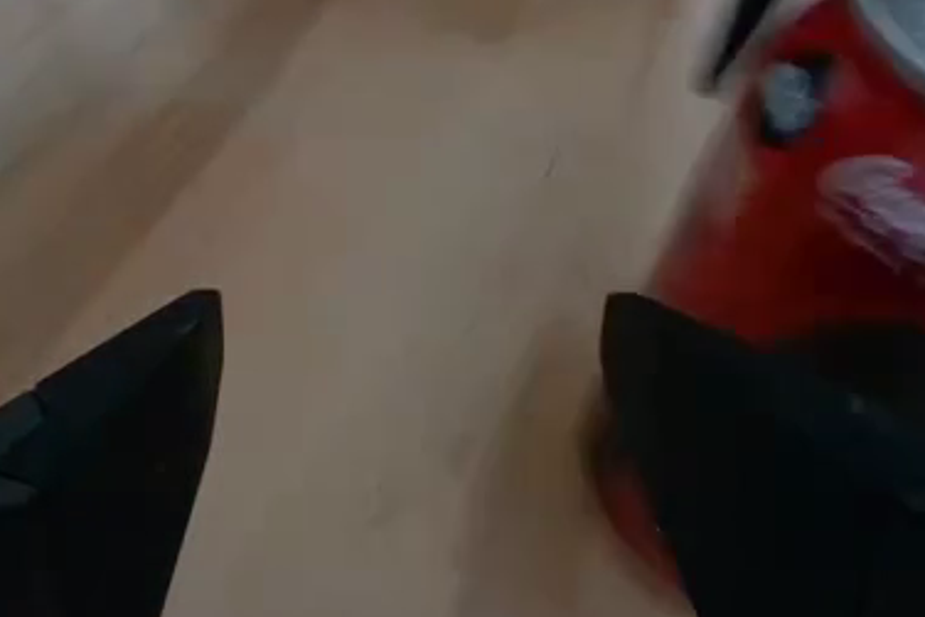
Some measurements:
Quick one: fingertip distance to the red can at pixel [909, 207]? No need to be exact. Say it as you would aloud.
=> Six centimetres.
